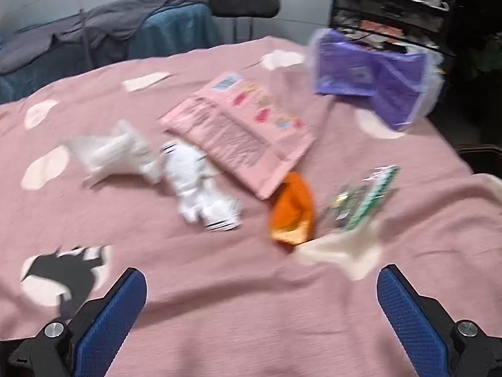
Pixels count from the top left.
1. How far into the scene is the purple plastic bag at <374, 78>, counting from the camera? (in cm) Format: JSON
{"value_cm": 27.5}
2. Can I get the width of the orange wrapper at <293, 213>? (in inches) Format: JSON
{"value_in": 1.5}
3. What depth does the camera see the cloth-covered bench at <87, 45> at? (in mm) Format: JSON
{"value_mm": 702}
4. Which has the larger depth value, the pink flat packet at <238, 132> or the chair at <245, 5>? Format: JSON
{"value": "chair"}
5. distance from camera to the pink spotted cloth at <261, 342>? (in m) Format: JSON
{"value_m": 0.138}
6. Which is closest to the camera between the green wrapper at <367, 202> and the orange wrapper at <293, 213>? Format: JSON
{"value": "green wrapper"}
